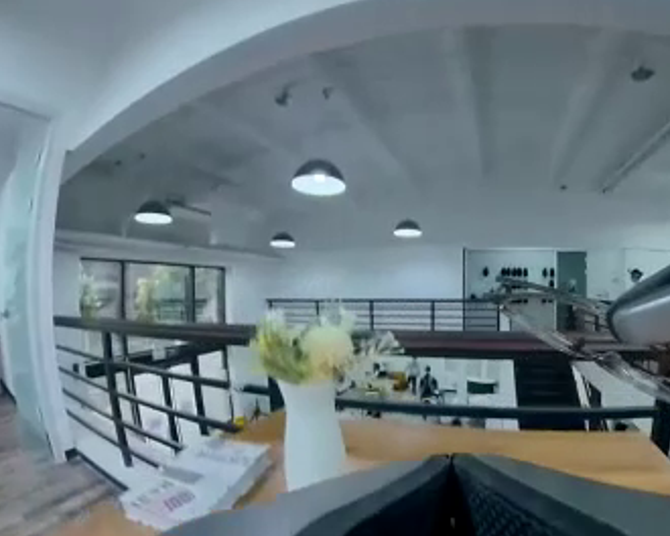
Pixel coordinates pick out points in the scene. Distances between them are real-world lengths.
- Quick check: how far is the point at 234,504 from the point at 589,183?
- about 7.50m
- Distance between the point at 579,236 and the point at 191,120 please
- about 7.52m
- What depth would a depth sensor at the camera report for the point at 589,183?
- about 5.02m
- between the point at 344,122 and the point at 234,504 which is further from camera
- the point at 344,122
